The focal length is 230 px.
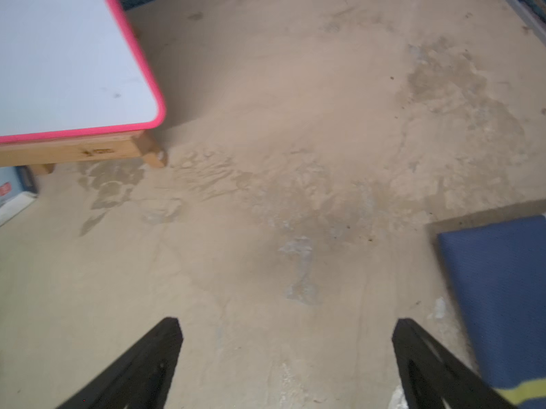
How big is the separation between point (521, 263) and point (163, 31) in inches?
19.29

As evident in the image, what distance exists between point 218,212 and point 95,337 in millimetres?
161

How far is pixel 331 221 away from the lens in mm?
220

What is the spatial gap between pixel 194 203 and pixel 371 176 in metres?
0.19

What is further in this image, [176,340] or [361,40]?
[361,40]

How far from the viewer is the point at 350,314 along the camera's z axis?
19.4 cm

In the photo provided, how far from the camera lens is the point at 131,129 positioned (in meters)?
0.23

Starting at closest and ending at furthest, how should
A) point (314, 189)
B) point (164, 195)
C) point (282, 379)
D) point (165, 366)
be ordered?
point (165, 366) < point (282, 379) < point (314, 189) < point (164, 195)

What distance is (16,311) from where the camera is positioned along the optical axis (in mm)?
258

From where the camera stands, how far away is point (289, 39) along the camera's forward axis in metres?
0.30

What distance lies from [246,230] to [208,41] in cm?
26.3

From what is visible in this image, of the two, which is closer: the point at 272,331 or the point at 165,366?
the point at 165,366

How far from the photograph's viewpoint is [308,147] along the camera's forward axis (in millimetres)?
249

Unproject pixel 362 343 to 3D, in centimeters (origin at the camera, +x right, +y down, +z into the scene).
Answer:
(7.4, 10.7, 18.6)

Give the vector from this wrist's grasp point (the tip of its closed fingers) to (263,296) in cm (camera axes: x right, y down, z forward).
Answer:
(-1.4, 2.8, 11.7)

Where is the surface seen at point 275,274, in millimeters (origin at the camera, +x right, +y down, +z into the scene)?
(3, 61, 216)

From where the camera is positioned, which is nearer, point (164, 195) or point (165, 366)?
point (165, 366)

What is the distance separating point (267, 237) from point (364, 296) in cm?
10.0

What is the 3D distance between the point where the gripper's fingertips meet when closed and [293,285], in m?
0.12

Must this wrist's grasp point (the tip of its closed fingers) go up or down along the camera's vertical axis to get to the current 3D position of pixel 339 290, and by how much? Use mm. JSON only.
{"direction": "down", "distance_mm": 21}

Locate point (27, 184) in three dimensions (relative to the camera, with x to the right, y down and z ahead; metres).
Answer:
(-0.296, -0.022, 0.297)

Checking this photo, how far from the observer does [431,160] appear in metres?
0.22

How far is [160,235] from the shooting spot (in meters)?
0.25

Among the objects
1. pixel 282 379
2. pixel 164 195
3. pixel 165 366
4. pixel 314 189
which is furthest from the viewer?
pixel 164 195

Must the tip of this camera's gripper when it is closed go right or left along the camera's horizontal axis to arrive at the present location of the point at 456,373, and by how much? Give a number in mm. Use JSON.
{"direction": "right", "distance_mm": 46}

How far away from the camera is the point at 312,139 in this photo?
0.25m

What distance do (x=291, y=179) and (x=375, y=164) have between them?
8.6 cm
